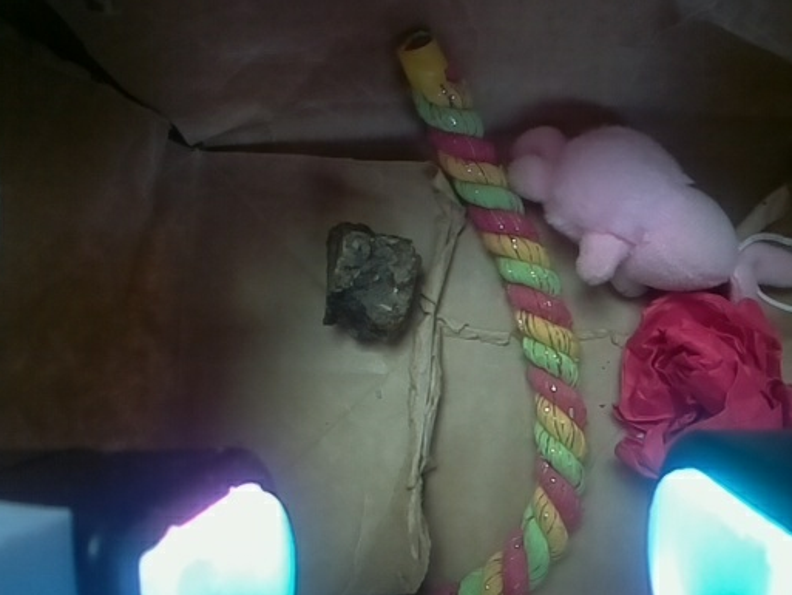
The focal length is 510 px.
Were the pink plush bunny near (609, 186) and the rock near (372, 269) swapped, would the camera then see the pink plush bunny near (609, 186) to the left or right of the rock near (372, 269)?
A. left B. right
A.

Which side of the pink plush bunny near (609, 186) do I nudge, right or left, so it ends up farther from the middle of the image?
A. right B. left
B.

